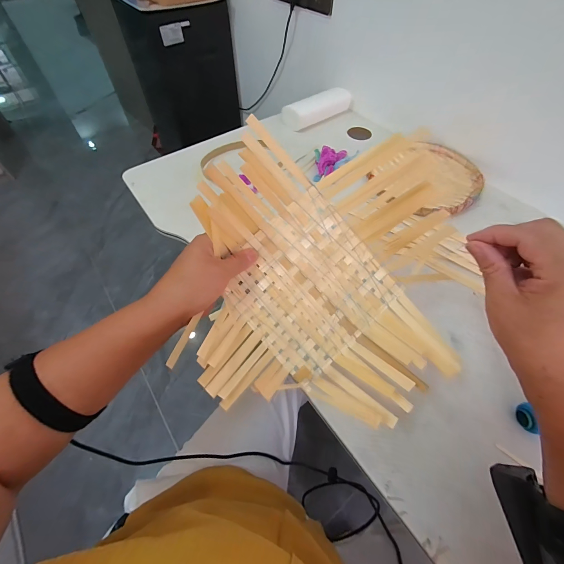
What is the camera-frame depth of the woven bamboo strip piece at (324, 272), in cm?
30.0
